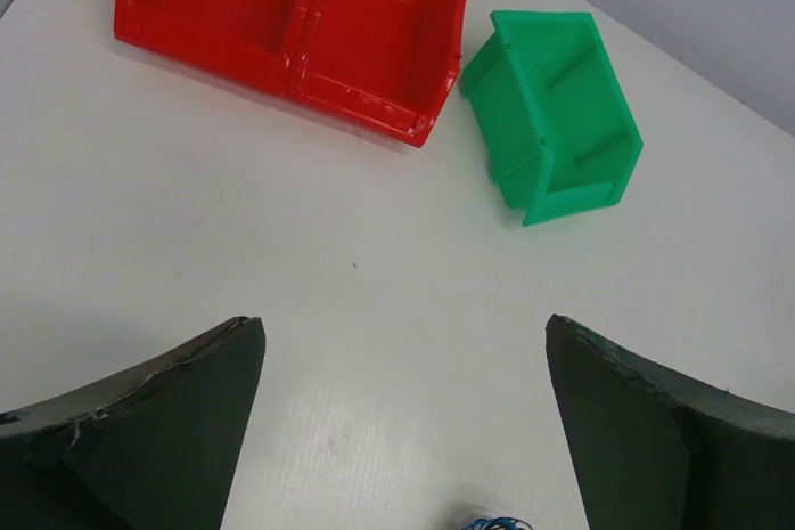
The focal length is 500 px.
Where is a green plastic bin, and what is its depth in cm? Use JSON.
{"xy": [547, 162], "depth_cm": 40.1}
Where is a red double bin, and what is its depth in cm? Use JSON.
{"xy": [349, 50], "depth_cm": 44.3}
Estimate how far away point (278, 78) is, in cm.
37.1
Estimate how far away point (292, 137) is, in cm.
40.3
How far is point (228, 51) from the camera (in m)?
0.36
